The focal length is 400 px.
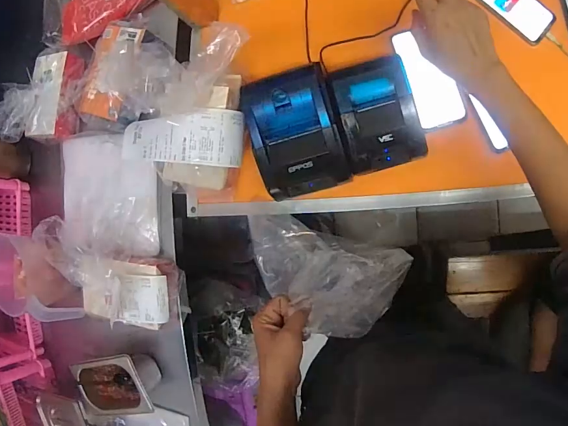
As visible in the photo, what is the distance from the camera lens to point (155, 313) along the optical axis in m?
0.620

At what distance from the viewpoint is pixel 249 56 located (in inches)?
24.79

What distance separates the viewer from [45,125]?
0.683m

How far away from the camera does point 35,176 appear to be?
0.785 m

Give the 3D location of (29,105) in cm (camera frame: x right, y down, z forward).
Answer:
(-53.4, -18.9, 68.5)

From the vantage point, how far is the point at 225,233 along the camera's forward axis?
1.286m

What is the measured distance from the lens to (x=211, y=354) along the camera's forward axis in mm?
1013

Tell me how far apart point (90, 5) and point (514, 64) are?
0.854 metres

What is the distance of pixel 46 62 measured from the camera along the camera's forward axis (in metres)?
0.685

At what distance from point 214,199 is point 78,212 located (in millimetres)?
300

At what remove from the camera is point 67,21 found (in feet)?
2.164

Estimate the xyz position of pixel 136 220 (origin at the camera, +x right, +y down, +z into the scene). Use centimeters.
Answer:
(-25.5, 1.9, 66.5)

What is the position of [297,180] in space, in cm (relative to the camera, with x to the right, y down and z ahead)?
(1.9, -4.6, 57.3)

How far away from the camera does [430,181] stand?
2.658ft
